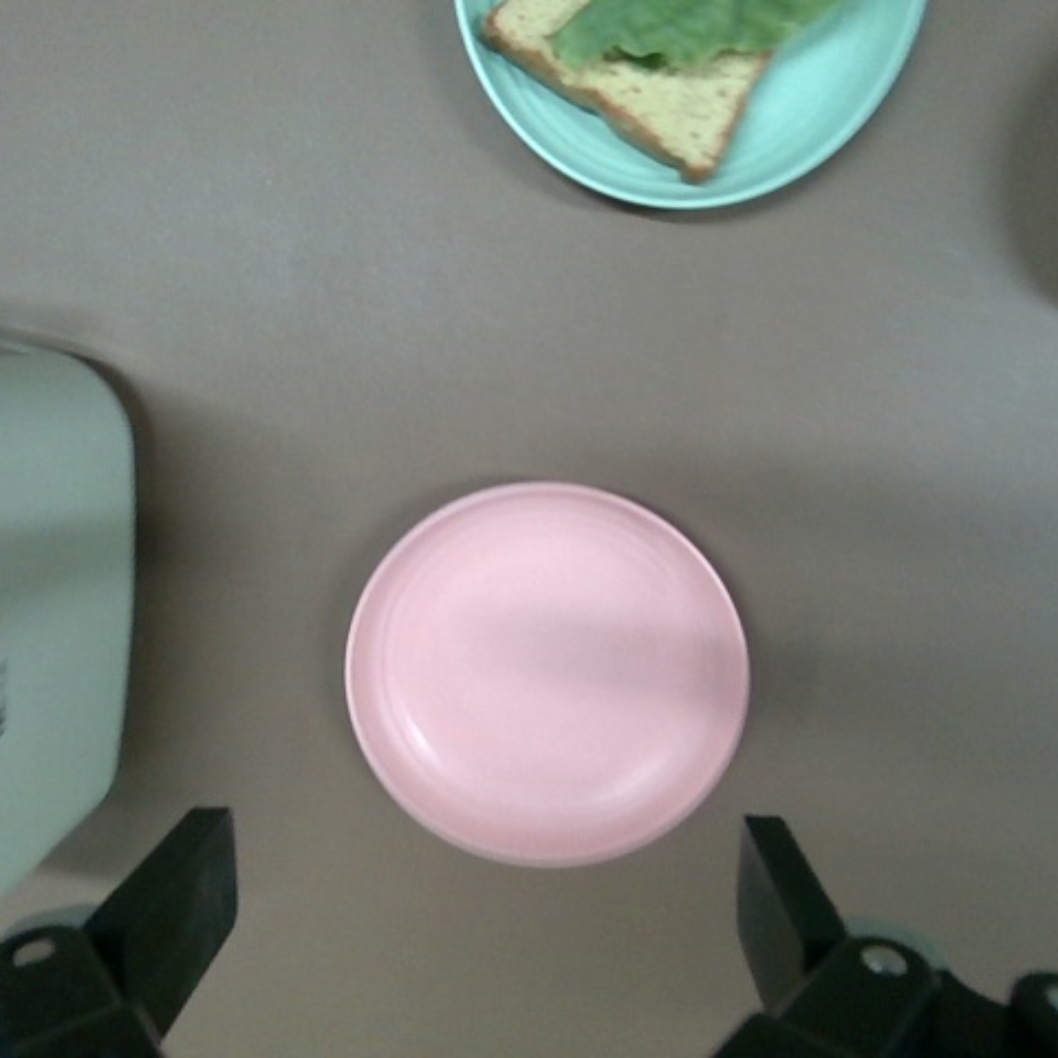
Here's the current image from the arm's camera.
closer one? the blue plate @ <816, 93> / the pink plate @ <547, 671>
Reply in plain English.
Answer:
The blue plate, I think.
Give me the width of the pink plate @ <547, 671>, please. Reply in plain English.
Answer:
I'd estimate 20.2 cm.
